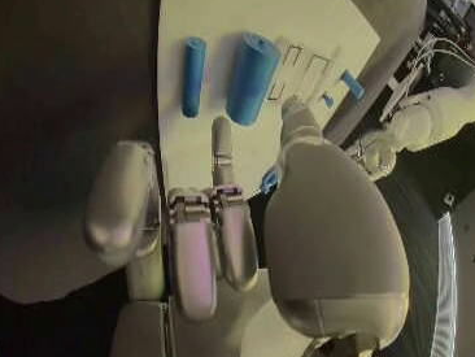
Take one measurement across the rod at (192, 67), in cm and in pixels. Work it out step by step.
Real size ≈ 4.9 cm
Edges: (189, 117), (195, 38)
Size in the image = √((195 − 189)² + (117 − 38)²) = 79 px
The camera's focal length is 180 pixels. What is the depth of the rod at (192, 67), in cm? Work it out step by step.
Depth = focal length × real size / size in the image = 180 × 4.9 / 79 = 11.2 cm
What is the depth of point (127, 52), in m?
0.083
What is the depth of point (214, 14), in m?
0.101
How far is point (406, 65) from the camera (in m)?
1.167
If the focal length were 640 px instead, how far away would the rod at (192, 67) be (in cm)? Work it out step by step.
Depth = focal length × real size / size in the image = 640 × 4.9 / 79 = 39.7 cm
